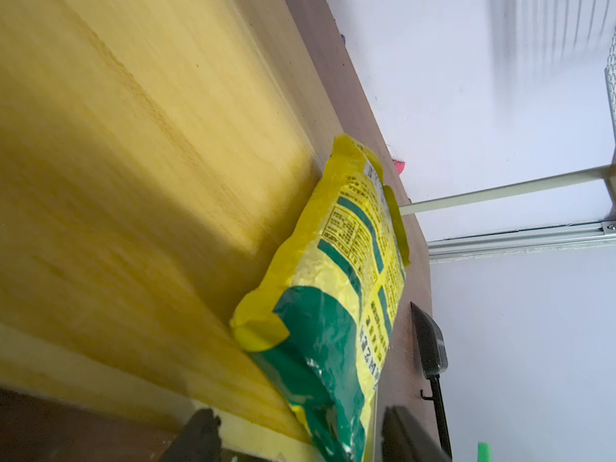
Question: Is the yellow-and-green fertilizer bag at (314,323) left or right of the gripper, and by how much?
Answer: right 0.3 inches

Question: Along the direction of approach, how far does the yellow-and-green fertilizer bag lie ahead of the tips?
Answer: roughly 1.8 inches

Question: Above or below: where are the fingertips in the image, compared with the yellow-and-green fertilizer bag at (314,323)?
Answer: below

